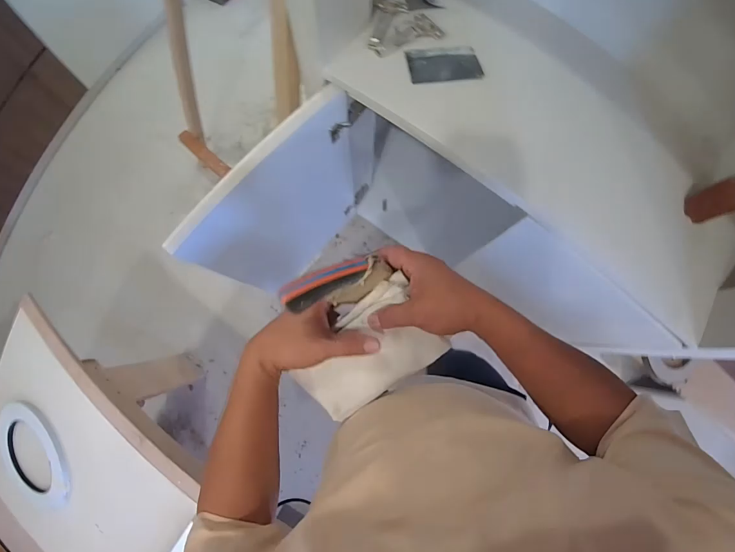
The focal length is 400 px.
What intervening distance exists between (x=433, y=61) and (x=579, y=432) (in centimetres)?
55.0

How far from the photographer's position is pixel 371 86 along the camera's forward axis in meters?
0.55

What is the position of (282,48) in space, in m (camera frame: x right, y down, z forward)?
(-0.159, -0.396, 0.607)

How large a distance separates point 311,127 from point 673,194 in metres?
0.63

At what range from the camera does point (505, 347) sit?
372mm

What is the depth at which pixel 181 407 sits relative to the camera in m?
1.32

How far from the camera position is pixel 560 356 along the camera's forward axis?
1.187ft

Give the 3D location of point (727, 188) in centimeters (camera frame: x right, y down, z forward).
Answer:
(56.3, -13.6, 42.0)

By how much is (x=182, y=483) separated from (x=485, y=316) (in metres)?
0.55

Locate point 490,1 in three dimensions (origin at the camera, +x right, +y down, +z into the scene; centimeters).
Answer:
(20.1, -48.0, 54.7)

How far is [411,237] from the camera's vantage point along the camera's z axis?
127.7cm

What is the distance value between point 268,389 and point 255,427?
43 mm

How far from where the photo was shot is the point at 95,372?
30.39 inches

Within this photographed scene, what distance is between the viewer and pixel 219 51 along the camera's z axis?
151.8cm

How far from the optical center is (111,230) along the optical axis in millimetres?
1323

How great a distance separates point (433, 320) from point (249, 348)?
0.627 ft

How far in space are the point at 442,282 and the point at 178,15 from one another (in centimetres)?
90.9

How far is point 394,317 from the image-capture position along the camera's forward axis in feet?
1.32
